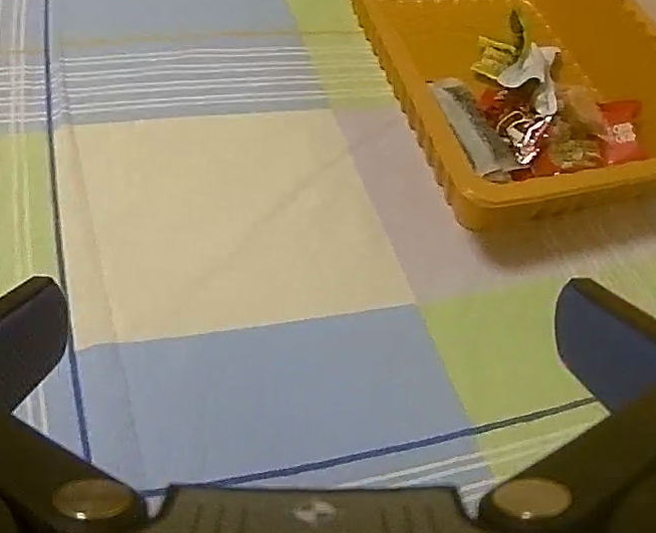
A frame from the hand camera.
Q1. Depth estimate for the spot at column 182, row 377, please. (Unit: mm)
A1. Close to 343 mm.

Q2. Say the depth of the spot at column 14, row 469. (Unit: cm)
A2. Roughly 6.9 cm from the viewpoint.

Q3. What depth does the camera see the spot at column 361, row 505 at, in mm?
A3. Maybe 66 mm.

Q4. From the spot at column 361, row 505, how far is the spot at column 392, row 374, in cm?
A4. Looks like 30.1 cm.

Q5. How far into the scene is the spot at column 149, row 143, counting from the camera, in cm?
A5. I'd estimate 42.3 cm.

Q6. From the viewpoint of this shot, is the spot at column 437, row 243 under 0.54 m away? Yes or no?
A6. Yes.

